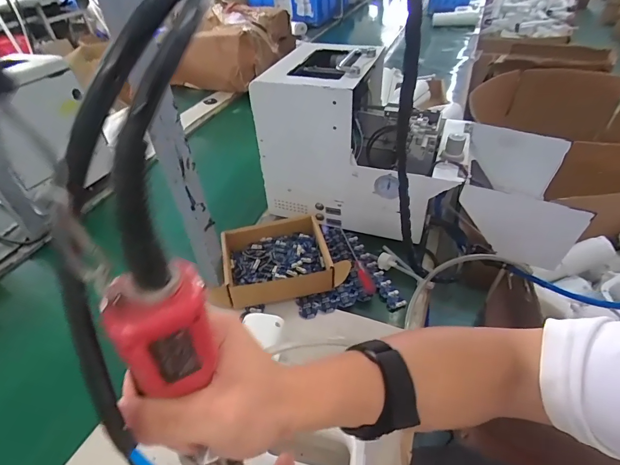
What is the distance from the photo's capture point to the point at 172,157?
446 millimetres

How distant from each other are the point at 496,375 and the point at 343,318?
0.269 meters

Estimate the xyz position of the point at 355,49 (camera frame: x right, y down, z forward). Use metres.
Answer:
(0.079, -0.321, 0.637)

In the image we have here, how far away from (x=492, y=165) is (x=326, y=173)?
35.2 centimetres

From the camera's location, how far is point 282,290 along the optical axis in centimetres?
55.9

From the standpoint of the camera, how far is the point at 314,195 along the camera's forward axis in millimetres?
665

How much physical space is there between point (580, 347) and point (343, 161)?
1.337 feet

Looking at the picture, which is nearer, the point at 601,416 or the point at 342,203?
the point at 601,416

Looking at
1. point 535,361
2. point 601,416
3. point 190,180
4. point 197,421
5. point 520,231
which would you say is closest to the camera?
point 197,421

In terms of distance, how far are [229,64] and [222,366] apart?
126.3 centimetres

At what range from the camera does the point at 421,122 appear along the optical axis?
1.965ft

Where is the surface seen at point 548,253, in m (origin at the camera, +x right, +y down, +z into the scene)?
(0.373, 0.032, 0.568)

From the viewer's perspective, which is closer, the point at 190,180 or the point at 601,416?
the point at 601,416

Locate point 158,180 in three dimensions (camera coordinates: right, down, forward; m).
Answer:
(-0.196, -0.068, 0.471)

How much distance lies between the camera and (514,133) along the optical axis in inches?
26.65

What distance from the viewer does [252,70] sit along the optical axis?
120.2cm

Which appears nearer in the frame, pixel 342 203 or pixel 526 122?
pixel 342 203

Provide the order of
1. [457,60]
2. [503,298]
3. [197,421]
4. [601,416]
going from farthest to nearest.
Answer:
[457,60], [503,298], [601,416], [197,421]

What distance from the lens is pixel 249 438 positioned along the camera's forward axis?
0.192 meters

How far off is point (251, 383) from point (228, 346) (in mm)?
25

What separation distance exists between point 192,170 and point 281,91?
7.40 inches

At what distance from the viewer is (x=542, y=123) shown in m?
1.662

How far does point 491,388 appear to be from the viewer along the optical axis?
0.297 meters
